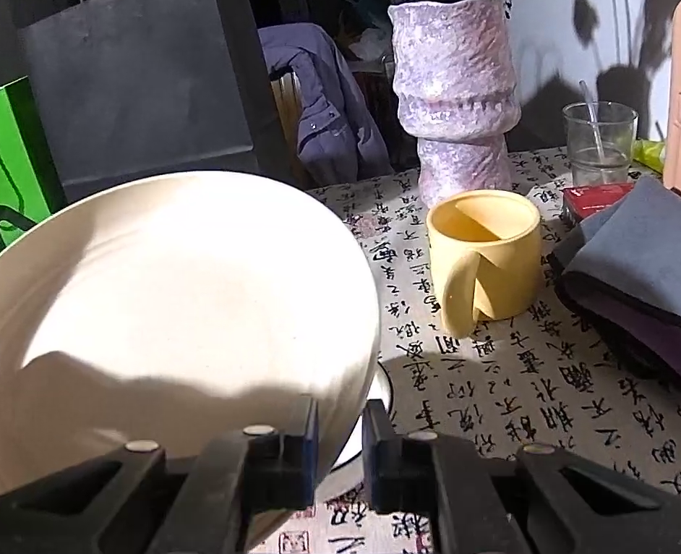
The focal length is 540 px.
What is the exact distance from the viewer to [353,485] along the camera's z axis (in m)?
0.31

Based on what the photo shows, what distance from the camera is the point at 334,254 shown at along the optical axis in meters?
0.19

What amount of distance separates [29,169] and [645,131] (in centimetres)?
89.3

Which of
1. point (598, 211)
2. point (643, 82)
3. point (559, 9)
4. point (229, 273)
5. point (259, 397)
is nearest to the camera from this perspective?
point (259, 397)

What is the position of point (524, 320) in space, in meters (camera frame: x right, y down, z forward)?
(0.155, 0.037, 0.435)

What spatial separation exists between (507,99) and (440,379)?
1.042ft

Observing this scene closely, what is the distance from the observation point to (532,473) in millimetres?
76

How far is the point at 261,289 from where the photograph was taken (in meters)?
0.21

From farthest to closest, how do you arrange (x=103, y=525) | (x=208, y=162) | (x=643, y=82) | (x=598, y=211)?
(x=643, y=82) > (x=208, y=162) > (x=598, y=211) > (x=103, y=525)

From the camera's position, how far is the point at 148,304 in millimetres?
213

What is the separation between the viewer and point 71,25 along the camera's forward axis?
48.9 cm

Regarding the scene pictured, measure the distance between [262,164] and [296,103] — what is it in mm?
707

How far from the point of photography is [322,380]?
0.17 metres

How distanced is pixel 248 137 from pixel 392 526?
39.3cm

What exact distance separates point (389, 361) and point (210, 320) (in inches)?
9.70

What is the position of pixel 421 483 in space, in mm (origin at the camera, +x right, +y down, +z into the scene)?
(15, 37, 91)

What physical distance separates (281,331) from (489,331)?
0.926 ft

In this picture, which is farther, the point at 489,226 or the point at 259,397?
the point at 489,226

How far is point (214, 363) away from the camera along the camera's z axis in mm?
192

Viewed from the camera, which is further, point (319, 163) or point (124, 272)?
point (319, 163)

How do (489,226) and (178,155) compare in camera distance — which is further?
(178,155)

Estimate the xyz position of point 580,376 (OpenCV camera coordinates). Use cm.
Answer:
(17.9, 7.4, 36.9)

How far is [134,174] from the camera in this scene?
22.33 inches
